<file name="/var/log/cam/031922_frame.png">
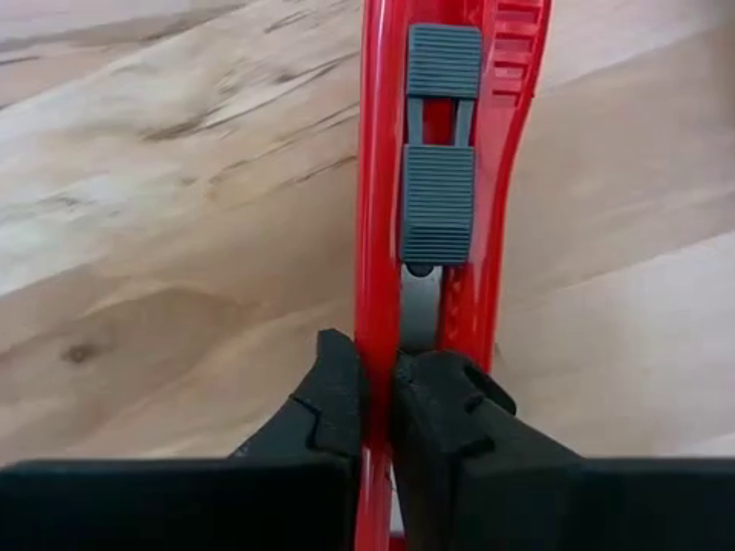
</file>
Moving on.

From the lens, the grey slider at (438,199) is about ninety-one millimetres away.
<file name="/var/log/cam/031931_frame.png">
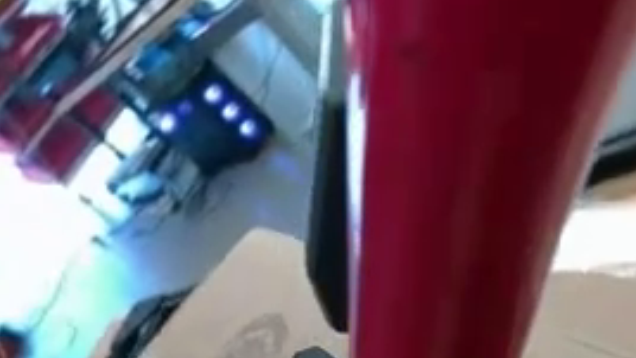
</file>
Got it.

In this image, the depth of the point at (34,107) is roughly three thousand six hundred fifty-four millimetres.
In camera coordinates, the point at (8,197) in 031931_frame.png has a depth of three thousand seven hundred forty millimetres.
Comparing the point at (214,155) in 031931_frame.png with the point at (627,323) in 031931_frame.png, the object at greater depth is the point at (214,155) in 031931_frame.png.
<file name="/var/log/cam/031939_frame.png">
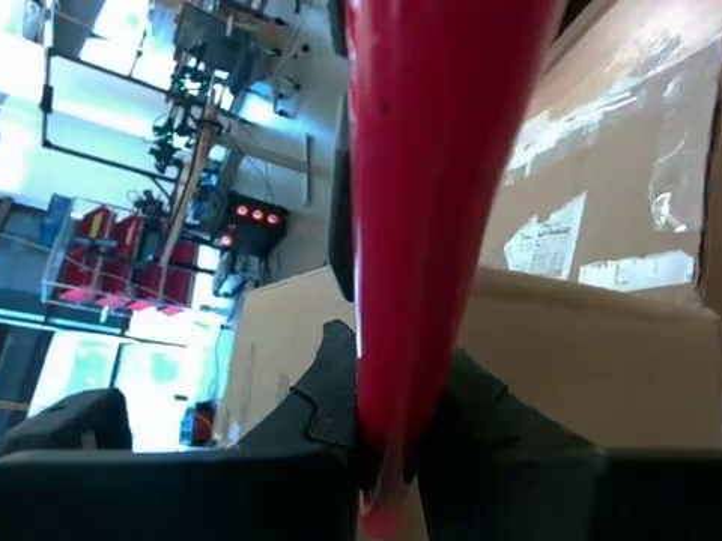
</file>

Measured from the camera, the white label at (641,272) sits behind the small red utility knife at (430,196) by one hundred ninety-seven millimetres.
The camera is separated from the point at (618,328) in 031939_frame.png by one hundred sixty-six millimetres.
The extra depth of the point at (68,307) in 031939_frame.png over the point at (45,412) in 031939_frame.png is three thousand three hundred thirty-two millimetres.
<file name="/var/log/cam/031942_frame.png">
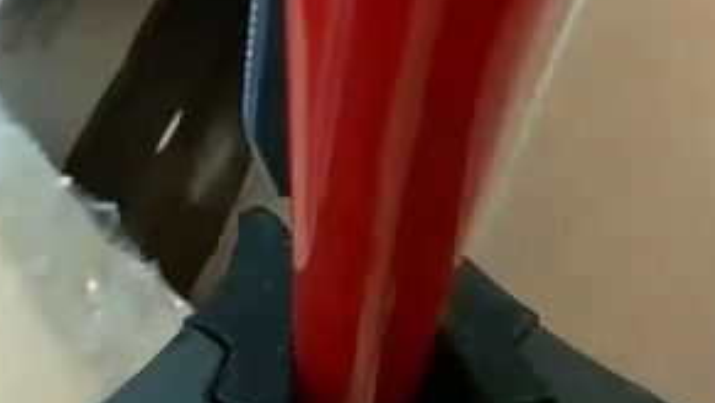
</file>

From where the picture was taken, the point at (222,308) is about seventy-seven millimetres away.
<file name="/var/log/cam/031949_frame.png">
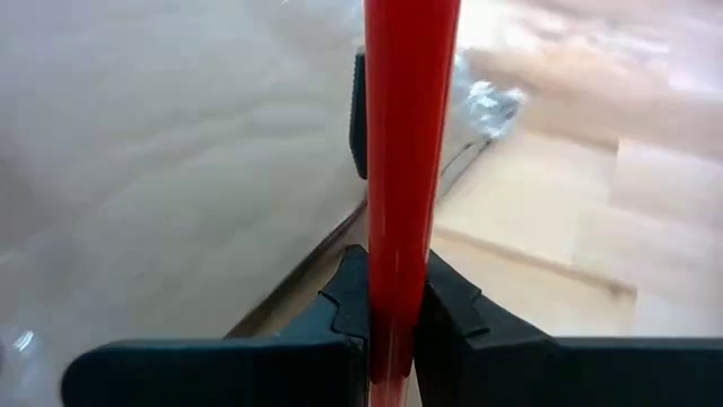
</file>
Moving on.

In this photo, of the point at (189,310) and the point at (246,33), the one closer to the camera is the point at (189,310).
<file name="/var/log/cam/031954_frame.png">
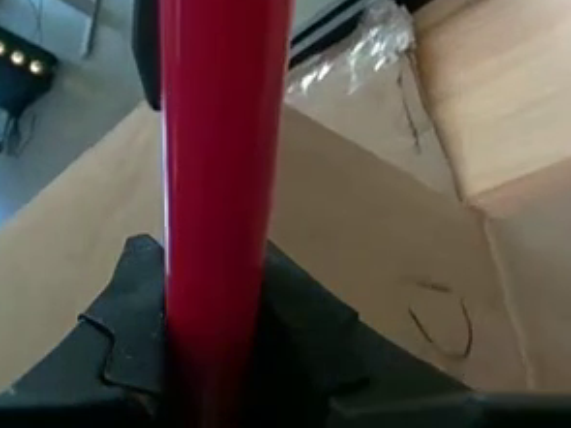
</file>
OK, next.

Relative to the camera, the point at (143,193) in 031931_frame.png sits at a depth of three thousand seven hundred thirty-nine millimetres.
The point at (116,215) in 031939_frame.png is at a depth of three thousand five hundred nine millimetres.
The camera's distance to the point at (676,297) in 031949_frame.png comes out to two hundred six millimetres.
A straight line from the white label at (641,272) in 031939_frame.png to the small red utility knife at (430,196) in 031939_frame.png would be two hundred thirty-seven millimetres long.
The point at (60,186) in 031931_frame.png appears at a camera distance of three thousand eight hundred four millimetres.
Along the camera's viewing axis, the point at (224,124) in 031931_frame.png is three thousand four hundred forty-nine millimetres out.
